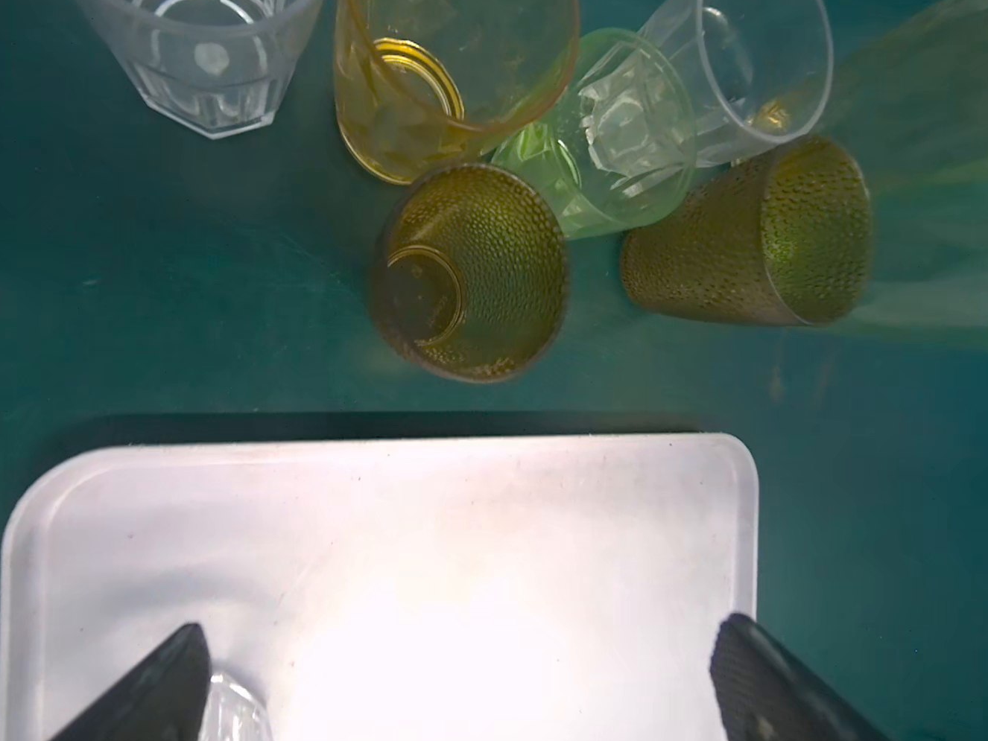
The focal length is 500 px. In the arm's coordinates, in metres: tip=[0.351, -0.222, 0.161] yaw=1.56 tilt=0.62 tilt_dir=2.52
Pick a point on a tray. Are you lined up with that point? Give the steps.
Tray: pixel (374, 520)
Where the gripper would land if it went straight down: (336, 480)
Offset right in the image ≈ 0.017 m
Offset up in the image ≈ -0.018 m
Image right, in the arm's axes = (cos(yaw), sin(yaw)) = (cos(1.56), sin(1.56)) = (0.011, 1.000)
Image up, in the arm's axes = (-sin(yaw), cos(yaw)) = (-1.000, 0.011)
Move = offset right × image right + offset up × image up = 0.017 × (0.011, 1.000) + (-0.018) × (-1.000, 0.011) = (0.018, 0.017) m
Goal = tip + move = (0.351, -0.222) + (0.018, 0.017) = (0.369, -0.205) m
Distance to move = √(0.018² + 0.017²) = 0.025 m
Lined up (within 0.02 m)? 0.025 ≥ 0.02, so no
